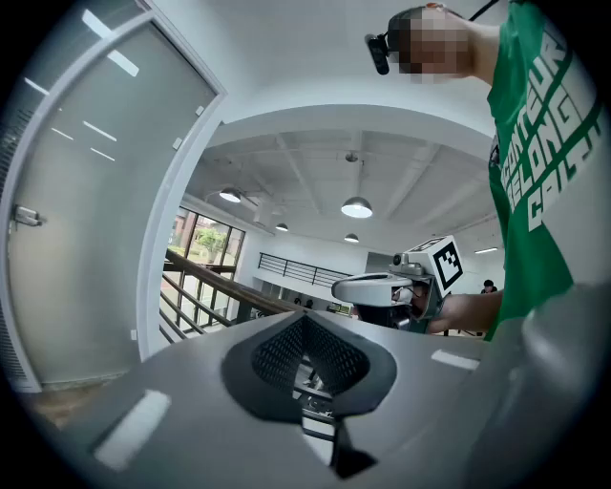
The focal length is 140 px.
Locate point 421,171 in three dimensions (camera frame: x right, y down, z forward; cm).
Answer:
(254.3, -153.9, 251.3)

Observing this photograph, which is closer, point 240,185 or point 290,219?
point 240,185

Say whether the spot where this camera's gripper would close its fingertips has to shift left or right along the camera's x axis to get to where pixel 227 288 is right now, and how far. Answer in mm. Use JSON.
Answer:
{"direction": "left", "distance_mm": 413}

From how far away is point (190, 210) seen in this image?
3.76m

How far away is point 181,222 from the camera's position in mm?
3657

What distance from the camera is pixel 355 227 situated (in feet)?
18.66

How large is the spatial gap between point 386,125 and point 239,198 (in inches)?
125.83

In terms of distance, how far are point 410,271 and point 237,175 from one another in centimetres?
468.1

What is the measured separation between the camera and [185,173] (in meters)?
0.77

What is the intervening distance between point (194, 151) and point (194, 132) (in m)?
0.15

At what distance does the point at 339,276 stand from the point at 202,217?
18.342ft

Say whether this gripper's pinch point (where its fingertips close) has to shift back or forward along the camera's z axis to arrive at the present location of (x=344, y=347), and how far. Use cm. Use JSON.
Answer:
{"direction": "back", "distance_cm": 4.6}

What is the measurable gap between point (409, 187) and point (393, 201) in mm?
908

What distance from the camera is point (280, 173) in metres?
3.77

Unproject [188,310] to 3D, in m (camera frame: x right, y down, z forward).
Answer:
(-4.105, 2.445, 3.902)

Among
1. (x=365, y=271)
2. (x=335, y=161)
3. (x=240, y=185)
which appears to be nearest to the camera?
(x=335, y=161)

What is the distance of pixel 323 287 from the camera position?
5841mm

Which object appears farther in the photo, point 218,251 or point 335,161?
point 218,251

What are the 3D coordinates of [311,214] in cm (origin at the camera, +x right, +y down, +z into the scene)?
(22.2, -114.1, 614.0)

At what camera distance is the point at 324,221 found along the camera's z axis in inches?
236.60

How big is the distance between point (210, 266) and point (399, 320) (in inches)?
233.18

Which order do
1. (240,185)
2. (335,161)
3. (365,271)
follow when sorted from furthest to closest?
(365,271)
(240,185)
(335,161)

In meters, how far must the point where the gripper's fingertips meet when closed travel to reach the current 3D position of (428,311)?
0.15

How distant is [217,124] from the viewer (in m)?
0.86

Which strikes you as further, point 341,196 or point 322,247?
point 322,247

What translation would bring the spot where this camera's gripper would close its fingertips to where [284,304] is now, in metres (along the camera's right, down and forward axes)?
(-0.106, 0.223, 0.484)

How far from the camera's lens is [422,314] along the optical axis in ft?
0.47
